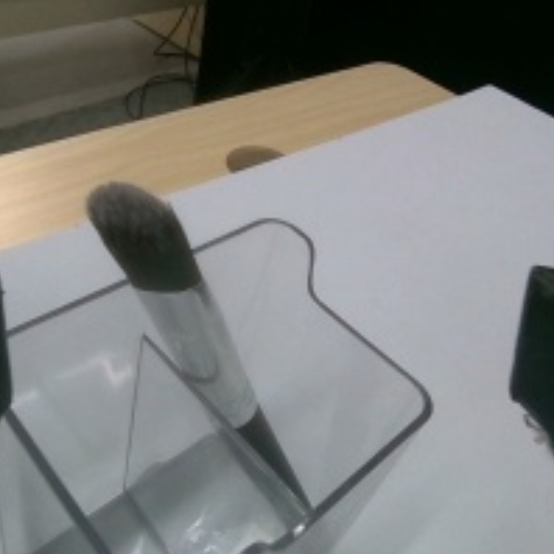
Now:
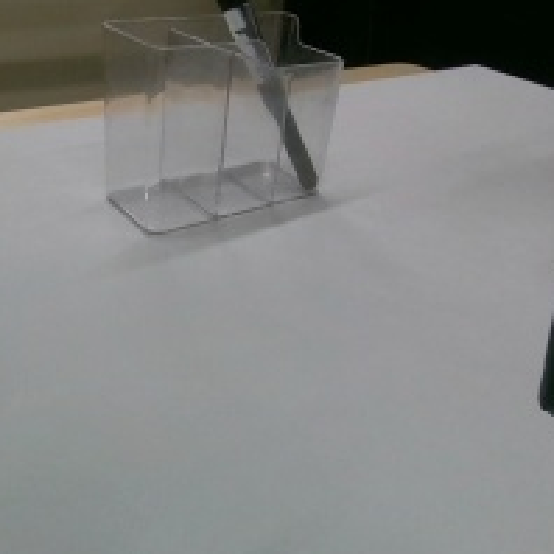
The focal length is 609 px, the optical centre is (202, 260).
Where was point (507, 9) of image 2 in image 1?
out of view
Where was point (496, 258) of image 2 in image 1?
out of view
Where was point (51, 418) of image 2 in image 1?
out of view
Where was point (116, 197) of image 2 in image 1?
out of view
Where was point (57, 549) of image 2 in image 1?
out of view
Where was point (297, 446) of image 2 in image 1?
out of view
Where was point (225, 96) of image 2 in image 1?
out of view
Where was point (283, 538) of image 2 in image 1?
out of view
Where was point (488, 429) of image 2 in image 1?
out of view
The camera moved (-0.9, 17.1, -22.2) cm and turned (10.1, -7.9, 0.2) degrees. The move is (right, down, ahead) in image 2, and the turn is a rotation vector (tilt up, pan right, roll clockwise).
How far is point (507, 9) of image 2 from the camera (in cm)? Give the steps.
Same point in image 1: out of view, so can't triangulate
Estimated depth ≈ 117.2 cm
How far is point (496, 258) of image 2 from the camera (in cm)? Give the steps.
Same point in image 1: out of view, so can't triangulate
Estimated depth ≈ 33.6 cm
